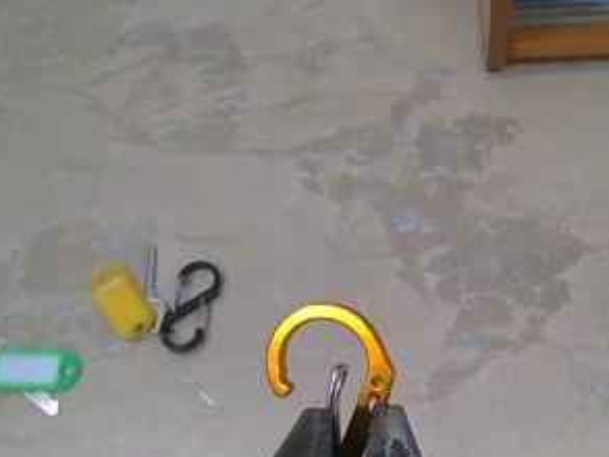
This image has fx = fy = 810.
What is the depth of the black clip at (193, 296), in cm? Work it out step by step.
Physical size ≈ 5.0 cm
Edge pixels: (175, 352), (205, 263)
Size in the image = √((205 − 175)² + (352 − 263)²) = 94 px
Distance = focal length × physical size / size in the image = 810 × 5.0 / 94 = 43.1 cm
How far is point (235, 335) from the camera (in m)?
0.41
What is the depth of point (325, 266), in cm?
42.4
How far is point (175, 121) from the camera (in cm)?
47.3
